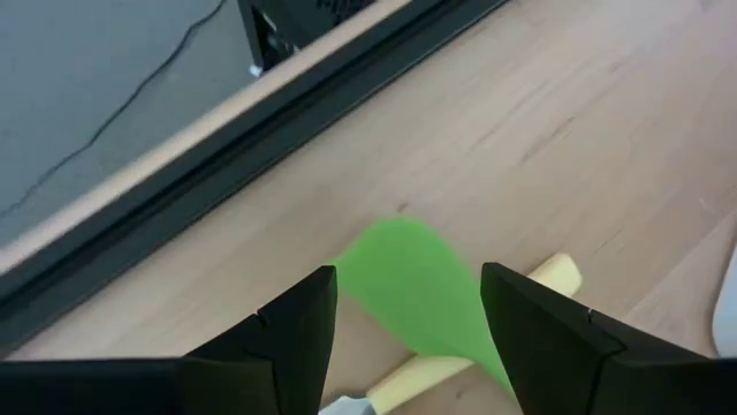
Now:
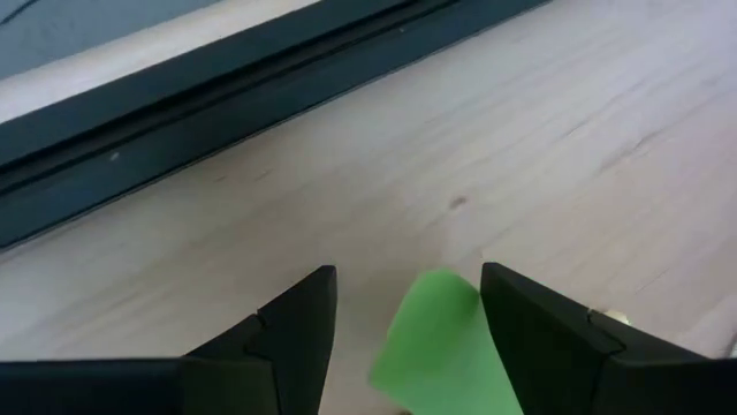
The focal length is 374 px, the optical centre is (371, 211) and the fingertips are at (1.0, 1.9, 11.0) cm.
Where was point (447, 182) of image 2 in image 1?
[390, 193]
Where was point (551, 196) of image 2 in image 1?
[482, 189]
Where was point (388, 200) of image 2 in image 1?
[348, 213]
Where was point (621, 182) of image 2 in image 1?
[544, 167]
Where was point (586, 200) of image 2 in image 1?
[516, 186]
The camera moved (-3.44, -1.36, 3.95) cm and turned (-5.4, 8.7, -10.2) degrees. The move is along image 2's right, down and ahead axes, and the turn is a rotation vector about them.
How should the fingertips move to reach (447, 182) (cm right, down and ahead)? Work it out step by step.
Match in image 1: (390, 193)
Lens distortion: small
Corrected for the turn = (390, 193) rotated by (5.4, -8.7, 10.2) degrees = (339, 156)
Parallax in x = 339 - 447 = -108 px
Pixels from centre = 339 - 371 = -32 px
Depth = (focal length * move right - pixels from centre * move ahead) / parallax = (374 * (-3.44) - (-32) * 3.95) / (-108) = (-1286.56 - (-126.4)) / (-108) = -1160.16 / (-108) = 10.7 cm
Right of the camera = (x - centre x) * depth / focal length = (447 - 371) * 10.7 / 374 = 2.2 cm
Down from the camera = (y - centre y) * depth / focal length = (182 - 211) * 10.7 / 374 = -0.8 cm
Offset = (right, down, depth) - fingertips = (2.2, -0.8, 10.7) - (1.0, 1.9, 11.0) = (1.2, -2.7, -0.3) cm
Between the fingers? no
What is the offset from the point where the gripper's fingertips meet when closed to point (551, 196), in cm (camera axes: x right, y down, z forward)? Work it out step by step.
Match in image 1: (482, 189)
Lens distortion: small
Corrected for the turn = (482, 189) rotated by (5.4, -8.7, 10.2) degrees = (428, 169)
Parallax in x = 428 - 551 = -123 px
Pixels from centre = 428 - 371 = 57 px
Depth = (focal length * move right - pixels from centre * move ahead) / parallax = (374 * (-3.44) - 57 * 3.95) / (-123) = (-1286.56 - 225.15) / (-123) = -1511.71 / (-123) = 12.3 cm
Right of the camera = (x - centre x) * depth / focal length = (551 - 371) * 12.3 / 374 = 5.9 cm
Down from the camera = (y - centre y) * depth / focal length = (196 - 211) * 12.3 / 374 = -0.5 cm
Offset = (right, down, depth) - fingertips = (5.9, -0.5, 12.3) - (1.0, 1.9, 11.0) = (4.9, -2.4, 1.3) cm
Between the fingers? no
